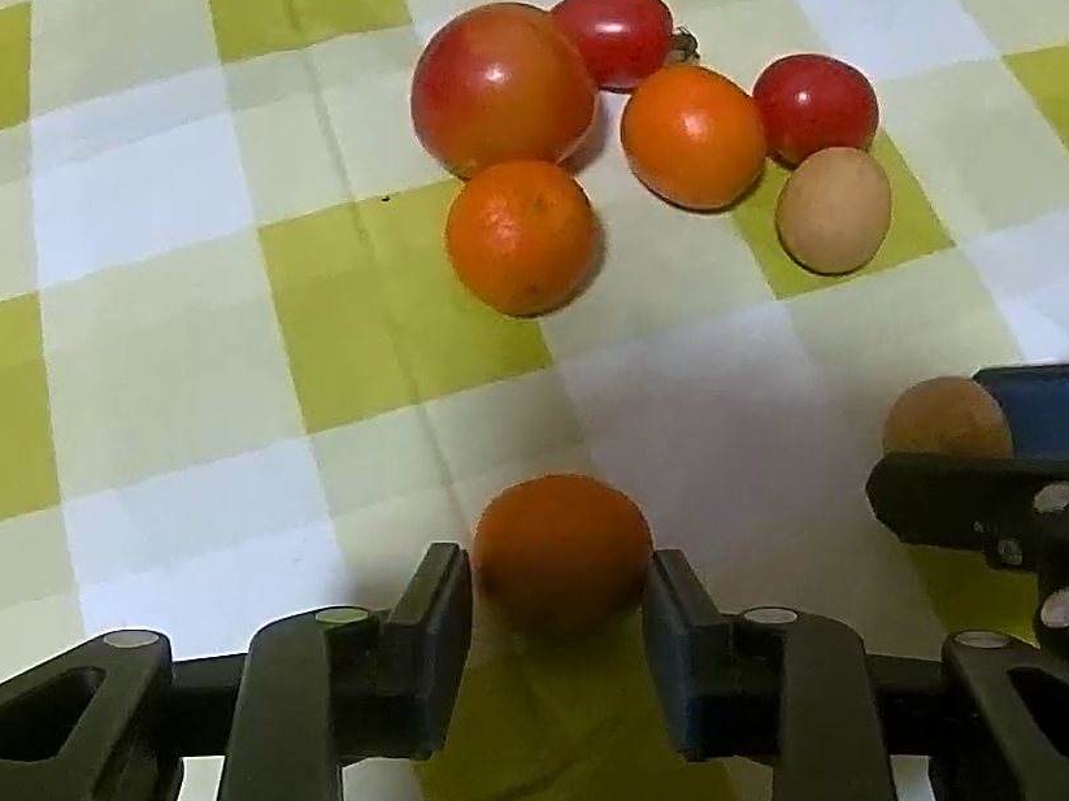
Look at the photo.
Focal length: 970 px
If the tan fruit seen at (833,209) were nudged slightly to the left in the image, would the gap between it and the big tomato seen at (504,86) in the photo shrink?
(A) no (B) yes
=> (B) yes
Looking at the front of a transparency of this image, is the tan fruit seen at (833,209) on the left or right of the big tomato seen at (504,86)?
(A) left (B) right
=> (B) right
